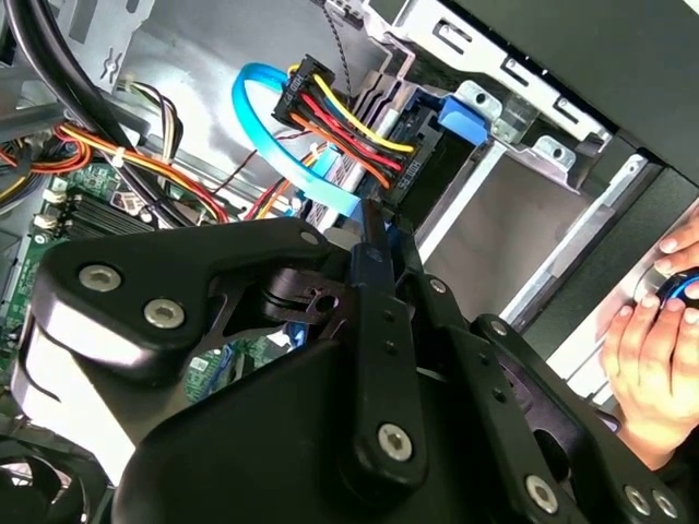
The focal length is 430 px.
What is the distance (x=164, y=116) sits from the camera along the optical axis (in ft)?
0.77

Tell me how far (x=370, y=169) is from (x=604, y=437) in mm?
107

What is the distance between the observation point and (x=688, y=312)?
1.109 feet

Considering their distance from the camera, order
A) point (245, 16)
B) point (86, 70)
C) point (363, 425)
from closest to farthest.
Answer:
point (363, 425) < point (86, 70) < point (245, 16)

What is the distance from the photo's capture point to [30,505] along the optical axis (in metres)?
0.29

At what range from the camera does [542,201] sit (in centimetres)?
21.2

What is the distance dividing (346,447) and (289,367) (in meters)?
0.02

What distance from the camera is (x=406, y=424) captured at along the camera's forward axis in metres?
0.07

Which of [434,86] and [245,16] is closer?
[434,86]

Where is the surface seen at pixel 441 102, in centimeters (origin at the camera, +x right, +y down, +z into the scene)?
(3.3, -5.6, 15.3)

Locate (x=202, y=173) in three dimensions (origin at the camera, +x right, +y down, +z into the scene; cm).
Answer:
(-10.4, -6.2, 30.6)

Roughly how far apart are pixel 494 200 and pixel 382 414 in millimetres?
219

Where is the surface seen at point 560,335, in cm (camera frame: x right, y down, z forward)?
(8.4, 3.0, 17.1)

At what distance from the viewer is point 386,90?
202 mm

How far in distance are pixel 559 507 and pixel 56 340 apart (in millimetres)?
82

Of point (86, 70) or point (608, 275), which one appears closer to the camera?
point (608, 275)

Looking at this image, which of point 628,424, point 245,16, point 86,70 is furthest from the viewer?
point 628,424

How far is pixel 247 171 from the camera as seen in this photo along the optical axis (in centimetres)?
30.9

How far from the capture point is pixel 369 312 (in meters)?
0.09

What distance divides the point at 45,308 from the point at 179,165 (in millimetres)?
257

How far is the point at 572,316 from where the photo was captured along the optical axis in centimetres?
16.7

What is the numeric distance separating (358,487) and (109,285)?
5.0 centimetres

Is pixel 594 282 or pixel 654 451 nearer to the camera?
pixel 594 282
